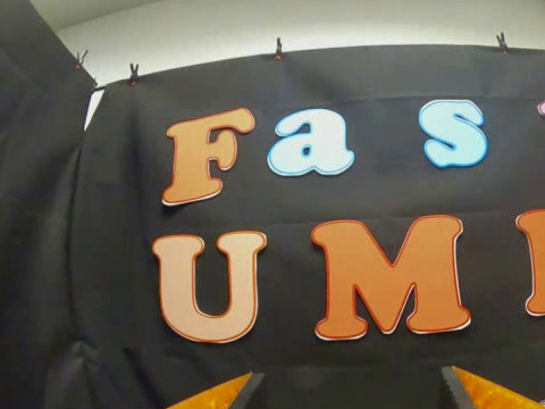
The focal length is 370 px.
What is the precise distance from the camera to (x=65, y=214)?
1102 millimetres

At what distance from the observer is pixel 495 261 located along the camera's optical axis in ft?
2.385

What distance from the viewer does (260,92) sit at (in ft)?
3.807

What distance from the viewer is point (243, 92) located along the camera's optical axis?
46.50 inches

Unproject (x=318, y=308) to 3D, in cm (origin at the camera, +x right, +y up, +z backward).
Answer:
(10.3, -28.2, -82.1)

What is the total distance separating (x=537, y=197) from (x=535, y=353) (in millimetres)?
464

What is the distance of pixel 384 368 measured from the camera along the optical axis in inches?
28.31

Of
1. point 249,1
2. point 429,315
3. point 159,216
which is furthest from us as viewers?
point 249,1

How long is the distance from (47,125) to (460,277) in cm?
141.5

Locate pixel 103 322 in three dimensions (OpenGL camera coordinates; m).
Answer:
(-0.542, -0.399, -0.982)

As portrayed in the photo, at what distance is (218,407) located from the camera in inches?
4.52

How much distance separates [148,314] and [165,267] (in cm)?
17.8

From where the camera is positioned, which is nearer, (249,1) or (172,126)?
(172,126)

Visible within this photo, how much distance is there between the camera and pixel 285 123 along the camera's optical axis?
3.482 feet

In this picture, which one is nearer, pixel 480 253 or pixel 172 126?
pixel 480 253

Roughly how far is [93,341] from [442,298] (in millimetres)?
1006

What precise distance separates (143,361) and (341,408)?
600 mm

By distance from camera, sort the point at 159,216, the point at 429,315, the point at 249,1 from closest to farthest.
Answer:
the point at 429,315 < the point at 159,216 < the point at 249,1

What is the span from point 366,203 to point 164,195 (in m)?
0.617

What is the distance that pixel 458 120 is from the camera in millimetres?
896

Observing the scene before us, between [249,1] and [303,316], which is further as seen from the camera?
[249,1]

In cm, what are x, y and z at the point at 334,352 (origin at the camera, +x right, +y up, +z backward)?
(13.2, -39.5, -77.0)

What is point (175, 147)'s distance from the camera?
1168 millimetres
